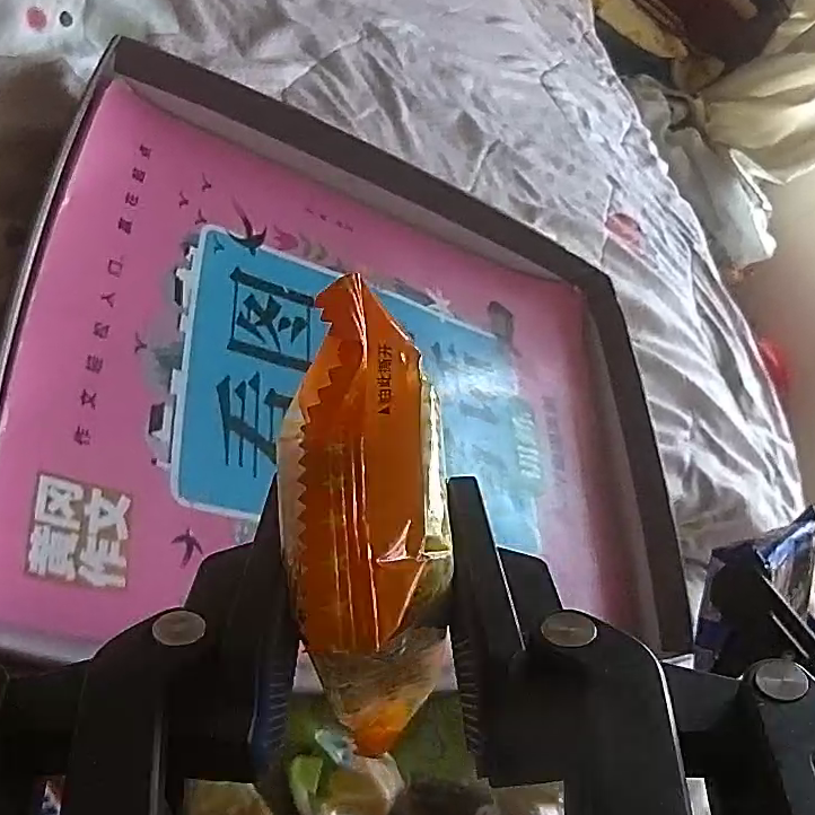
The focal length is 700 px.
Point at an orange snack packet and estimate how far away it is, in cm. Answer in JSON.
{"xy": [364, 481], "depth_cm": 9.0}
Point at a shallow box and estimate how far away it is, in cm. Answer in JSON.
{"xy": [634, 402], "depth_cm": 35.9}
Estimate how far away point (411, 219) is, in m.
0.347
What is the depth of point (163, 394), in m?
0.222
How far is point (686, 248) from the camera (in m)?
0.646
